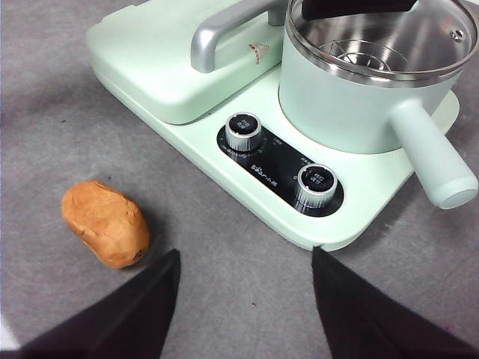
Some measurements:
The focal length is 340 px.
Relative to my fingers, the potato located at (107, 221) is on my left.
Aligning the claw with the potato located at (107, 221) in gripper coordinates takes 0.116 m left and 0.063 m down.
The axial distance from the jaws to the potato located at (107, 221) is 0.146 m.
